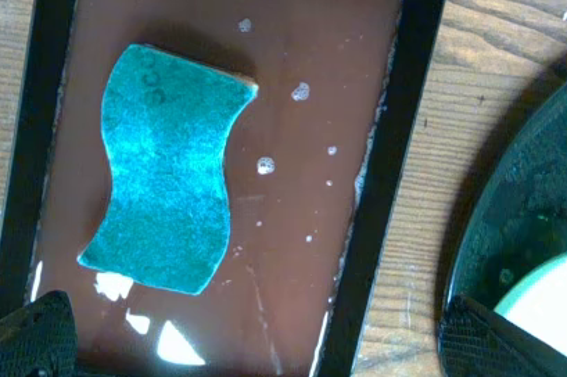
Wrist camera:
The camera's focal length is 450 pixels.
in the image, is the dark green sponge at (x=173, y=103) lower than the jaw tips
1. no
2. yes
1
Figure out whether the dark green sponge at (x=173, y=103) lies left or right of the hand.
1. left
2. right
1
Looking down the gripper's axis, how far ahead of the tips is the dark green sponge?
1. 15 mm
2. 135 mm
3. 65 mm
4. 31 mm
2
